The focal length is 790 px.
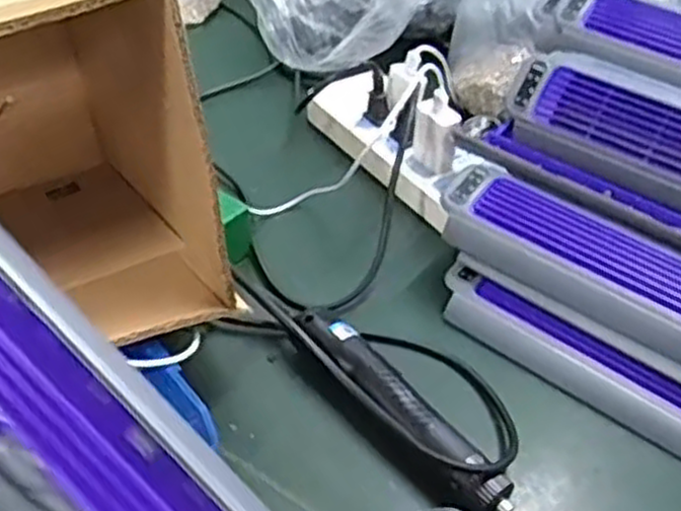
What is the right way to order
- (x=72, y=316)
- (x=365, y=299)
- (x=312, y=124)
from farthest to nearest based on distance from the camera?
(x=312, y=124), (x=365, y=299), (x=72, y=316)

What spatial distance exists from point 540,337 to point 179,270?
0.908 ft

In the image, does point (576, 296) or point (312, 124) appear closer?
point (576, 296)

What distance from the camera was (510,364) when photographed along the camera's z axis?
23.51 inches

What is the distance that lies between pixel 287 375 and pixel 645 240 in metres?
0.29

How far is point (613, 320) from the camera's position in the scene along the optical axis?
1.886 feet

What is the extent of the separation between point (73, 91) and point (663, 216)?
19.47 inches

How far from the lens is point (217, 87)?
3.043 feet

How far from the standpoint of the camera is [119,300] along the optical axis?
1.970 ft

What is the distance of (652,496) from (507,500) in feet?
0.38

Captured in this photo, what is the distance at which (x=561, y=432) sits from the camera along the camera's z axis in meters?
0.56

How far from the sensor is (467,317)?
628 millimetres

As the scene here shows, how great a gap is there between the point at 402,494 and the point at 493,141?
30.9cm

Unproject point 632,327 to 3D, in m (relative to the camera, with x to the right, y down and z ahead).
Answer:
(0.215, 0.053, 0.569)

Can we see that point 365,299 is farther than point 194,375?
Yes

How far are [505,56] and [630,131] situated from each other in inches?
10.64

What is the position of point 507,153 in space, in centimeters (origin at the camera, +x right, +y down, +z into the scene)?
(13.5, -8.2, 64.4)

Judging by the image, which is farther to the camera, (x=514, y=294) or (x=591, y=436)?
(x=514, y=294)

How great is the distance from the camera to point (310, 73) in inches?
34.00

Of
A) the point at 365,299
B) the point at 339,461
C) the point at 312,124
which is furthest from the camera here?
the point at 312,124

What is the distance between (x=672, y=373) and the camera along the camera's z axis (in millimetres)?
561

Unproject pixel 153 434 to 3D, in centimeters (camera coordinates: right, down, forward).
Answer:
(-5.1, 4.9, 21.9)

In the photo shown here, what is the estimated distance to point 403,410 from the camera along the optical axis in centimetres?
53.3
